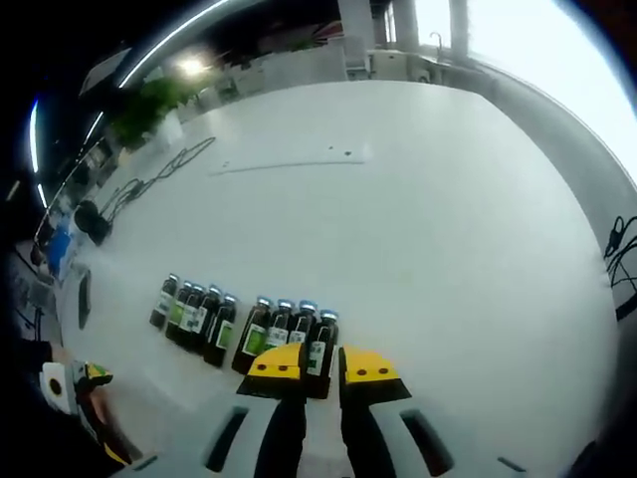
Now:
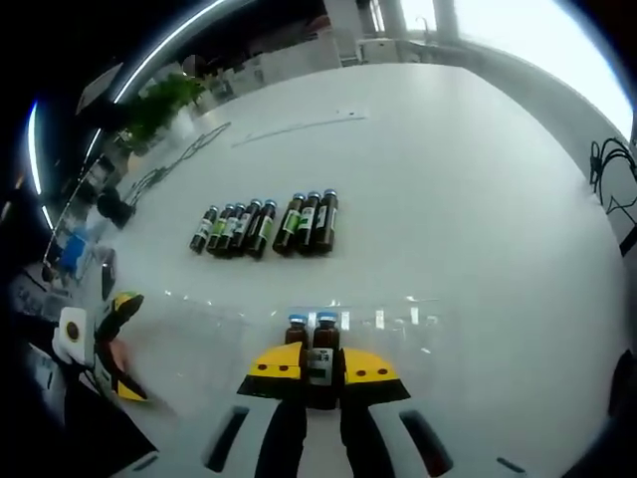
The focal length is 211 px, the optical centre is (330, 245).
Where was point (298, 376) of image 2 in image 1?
on the gripper
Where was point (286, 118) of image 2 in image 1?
[271, 145]
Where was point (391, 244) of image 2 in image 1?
hidden
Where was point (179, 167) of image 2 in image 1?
[156, 187]
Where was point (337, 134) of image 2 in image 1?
[326, 187]
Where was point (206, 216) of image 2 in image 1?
[166, 284]
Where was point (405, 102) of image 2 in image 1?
[416, 141]
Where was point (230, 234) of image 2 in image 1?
[188, 325]
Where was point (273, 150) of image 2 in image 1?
[247, 197]
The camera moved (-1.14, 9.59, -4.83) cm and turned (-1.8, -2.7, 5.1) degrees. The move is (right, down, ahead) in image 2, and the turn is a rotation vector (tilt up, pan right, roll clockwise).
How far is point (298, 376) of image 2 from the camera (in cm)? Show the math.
In image 1: it moves with the camera, so can't triangulate
Depth ≈ 7.3 cm
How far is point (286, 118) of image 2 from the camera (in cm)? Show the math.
In image 1: (271, 145)
Lens distortion: too large to triangulate
Depth ≈ 40.3 cm
